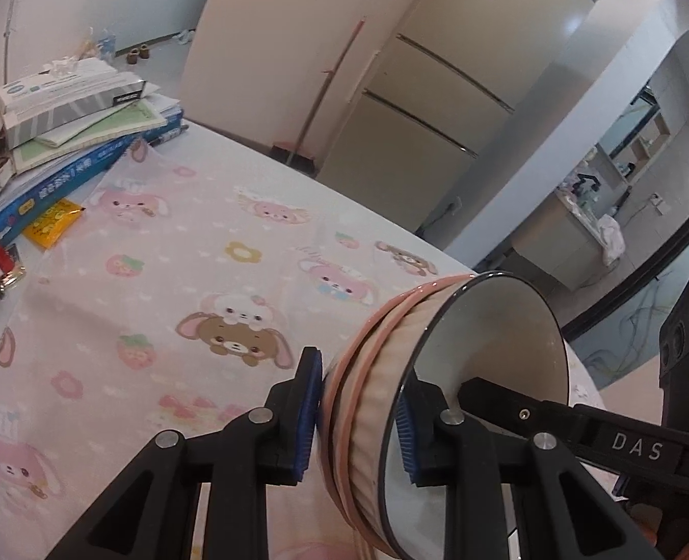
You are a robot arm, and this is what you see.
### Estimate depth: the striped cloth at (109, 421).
The camera can't see the striped cloth from here.

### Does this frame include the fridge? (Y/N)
Y

